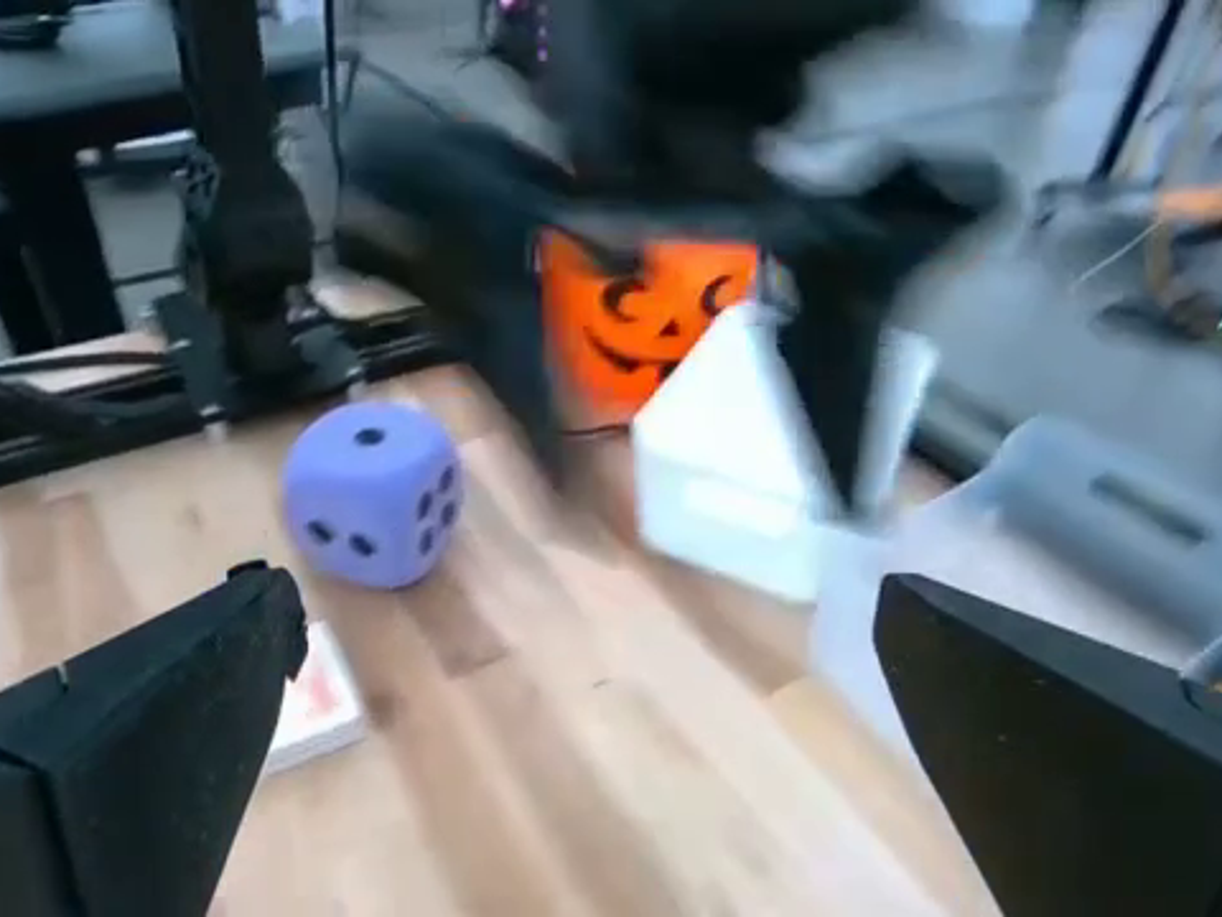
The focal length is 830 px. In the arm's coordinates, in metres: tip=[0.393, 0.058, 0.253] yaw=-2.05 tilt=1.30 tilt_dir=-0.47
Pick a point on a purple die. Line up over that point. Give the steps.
Purple die: at (372, 497)
Spot straight below the gripper: below the image
Error right in the image ≈ -0.089 m
Error up in the image ≈ 0.264 m
Image right, in the arm's axes = (cos(yaw), sin(yaw)) = (cos(-2.05), sin(-2.05)) = (-0.461, -0.887)
Image up, in the arm's axes = (-sin(yaw), cos(yaw)) = (0.887, -0.461)
Move = error right · image right + error up · image up = -0.089 · (-0.461, -0.887) + 0.264 · (0.887, -0.461) = (0.275, -0.043) m
New position = tip + move = (0.393, 0.058) + (0.275, -0.043) = (0.668, 0.015) m
Distance to move = √(0.275² + (-0.043)²) = 0.278 m
Lined up already (within 0.02 m)? 0.278 ≥ 0.02, so no
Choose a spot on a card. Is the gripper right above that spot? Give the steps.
Card: at (322, 709)
Spot straight below the gripper: below the image
Error right in the image ≈ -0.107 m
Error up in the image ≈ 0.171 m
Image right, in the arm's axes = (cos(yaw), sin(yaw)) = (cos(-2.05), sin(-2.05)) = (-0.461, -0.887)
Image up, in the arm's axes = (-sin(yaw), cos(yaw)) = (0.887, -0.461)
Move = error right · image right + error up · image up = -0.107 · (-0.461, -0.887) + 0.171 · (0.887, -0.461) = (0.201, 0.016) m
New position = tip + move = (0.393, 0.058) + (0.201, 0.016) = (0.594, 0.074) m
Distance to move = √(0.201² + 0.016²) = 0.202 m
Lined up (within 0.02 m)? 0.202 ≥ 0.02, so no
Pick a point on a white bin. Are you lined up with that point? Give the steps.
White bin: at (742, 459)
Spot straight below the gripper: below the image
Error right in the image ≈ 0.107 m
Error up in the image ≈ 0.280 m
Image right, in the arm's axes = (cos(yaw), sin(yaw)) = (cos(-2.05), sin(-2.05)) = (-0.461, -0.887)
Image up, in the arm's axes = (-sin(yaw), cos(yaw)) = (0.887, -0.461)
Move = error right · image right + error up · image up = 0.107 · (-0.461, -0.887) + 0.280 · (0.887, -0.461) = (0.199, -0.224) m
New position = tip + move = (0.393, 0.058) + (0.199, -0.224) = (0.592, -0.166) m
Distance to move = √(0.199² + (-0.224)²) = 0.300 m
Lined up (within 0.02 m)? 0.300 ≥ 0.02, so no
